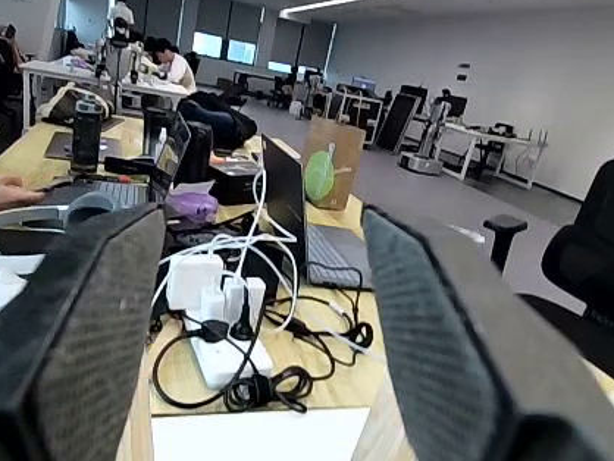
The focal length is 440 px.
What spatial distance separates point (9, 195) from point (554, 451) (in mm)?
958

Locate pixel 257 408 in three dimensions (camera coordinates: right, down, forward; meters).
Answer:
(-0.062, 0.217, 0.555)

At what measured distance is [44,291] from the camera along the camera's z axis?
62mm

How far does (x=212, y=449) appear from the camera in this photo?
1.577 feet

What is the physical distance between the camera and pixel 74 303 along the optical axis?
0.060 meters

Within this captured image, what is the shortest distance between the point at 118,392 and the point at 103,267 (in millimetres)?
22

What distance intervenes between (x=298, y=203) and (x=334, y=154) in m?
0.602

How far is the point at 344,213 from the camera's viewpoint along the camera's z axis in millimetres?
1419

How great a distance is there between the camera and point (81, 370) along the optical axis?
0.201 feet

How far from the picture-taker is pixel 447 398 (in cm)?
6.6

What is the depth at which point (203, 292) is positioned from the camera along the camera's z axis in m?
0.648

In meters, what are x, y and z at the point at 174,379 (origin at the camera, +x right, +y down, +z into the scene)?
(-0.171, 0.190, 0.568)

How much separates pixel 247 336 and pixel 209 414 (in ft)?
0.429

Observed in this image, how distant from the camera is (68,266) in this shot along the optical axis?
0.066m

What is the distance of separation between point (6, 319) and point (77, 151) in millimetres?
1346

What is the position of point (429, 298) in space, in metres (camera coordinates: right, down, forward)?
(0.018, 0.010, 0.071)

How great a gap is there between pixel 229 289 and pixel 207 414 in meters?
0.172

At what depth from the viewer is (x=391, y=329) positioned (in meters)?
0.086
